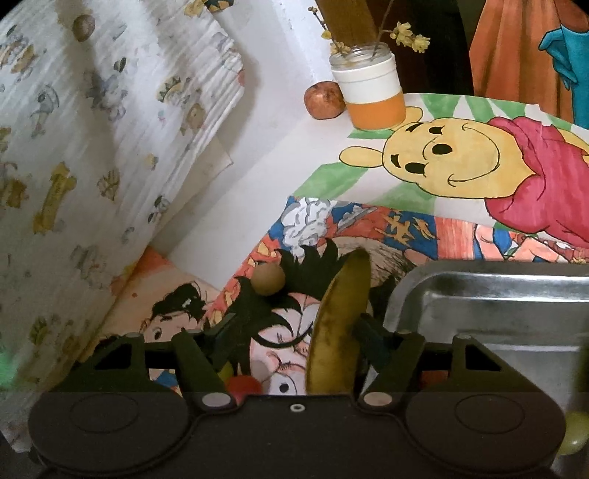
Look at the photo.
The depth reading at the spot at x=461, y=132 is 26.1 cm.
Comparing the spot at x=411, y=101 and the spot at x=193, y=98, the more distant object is the spot at x=411, y=101.
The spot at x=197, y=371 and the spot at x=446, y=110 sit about 39.2 cm from each other.
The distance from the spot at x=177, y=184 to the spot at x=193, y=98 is 10.5 cm.
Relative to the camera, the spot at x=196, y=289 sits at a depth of 27.0 cm.
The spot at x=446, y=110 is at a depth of 29.3 cm.
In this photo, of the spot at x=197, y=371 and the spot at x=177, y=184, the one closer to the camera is the spot at x=197, y=371.
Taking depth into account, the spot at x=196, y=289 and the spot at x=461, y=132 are 35.0 cm apart.
